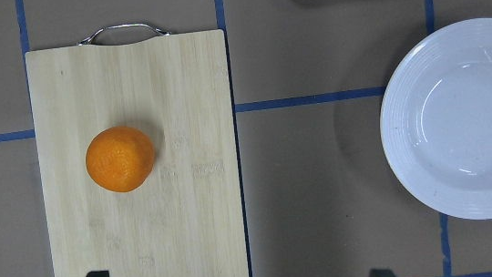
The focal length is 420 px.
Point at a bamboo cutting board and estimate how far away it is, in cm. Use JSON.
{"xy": [169, 237], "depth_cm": 52.1}
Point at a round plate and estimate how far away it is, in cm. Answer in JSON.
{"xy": [435, 111], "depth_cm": 49.0}
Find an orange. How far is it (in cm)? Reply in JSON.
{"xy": [120, 154], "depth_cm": 44.3}
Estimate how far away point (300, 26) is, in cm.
49.9
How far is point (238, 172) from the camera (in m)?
0.513
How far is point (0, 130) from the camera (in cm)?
53.1
